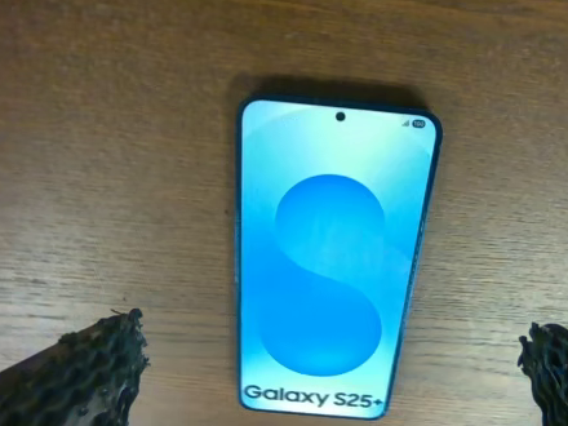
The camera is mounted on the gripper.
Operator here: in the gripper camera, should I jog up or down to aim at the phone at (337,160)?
up

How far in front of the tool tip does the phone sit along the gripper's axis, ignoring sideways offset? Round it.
approx. 8 centimetres

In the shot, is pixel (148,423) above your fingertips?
no

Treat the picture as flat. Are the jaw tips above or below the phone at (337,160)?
below

